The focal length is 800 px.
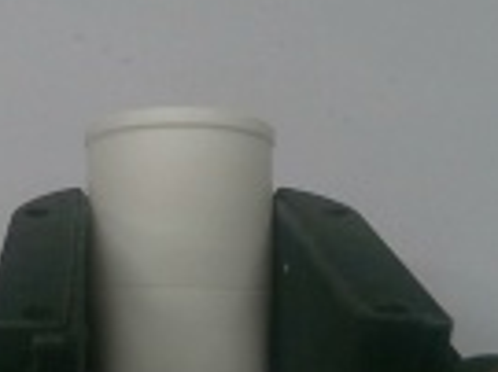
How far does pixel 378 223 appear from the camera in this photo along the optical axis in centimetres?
16.3

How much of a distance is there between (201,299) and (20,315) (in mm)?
23

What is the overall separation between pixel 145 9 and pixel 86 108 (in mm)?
36

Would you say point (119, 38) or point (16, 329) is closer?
point (16, 329)

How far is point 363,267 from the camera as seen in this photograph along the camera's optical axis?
3.23 inches

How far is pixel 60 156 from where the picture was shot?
16.8cm

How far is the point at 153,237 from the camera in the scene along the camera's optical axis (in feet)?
0.286

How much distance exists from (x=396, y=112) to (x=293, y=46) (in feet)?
0.097

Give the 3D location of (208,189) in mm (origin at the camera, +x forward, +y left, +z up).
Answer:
(88, 5, 0)

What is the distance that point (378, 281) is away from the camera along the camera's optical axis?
79 mm

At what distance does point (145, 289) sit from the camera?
87 millimetres

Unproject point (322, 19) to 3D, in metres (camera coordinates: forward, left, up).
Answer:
(0.200, -0.016, 0.040)

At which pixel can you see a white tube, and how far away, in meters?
(179, 318), 0.087 meters

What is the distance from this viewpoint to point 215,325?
8.8 cm

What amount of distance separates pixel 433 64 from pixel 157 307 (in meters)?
0.123

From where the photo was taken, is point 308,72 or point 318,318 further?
point 308,72

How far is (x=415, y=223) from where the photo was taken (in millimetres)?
164
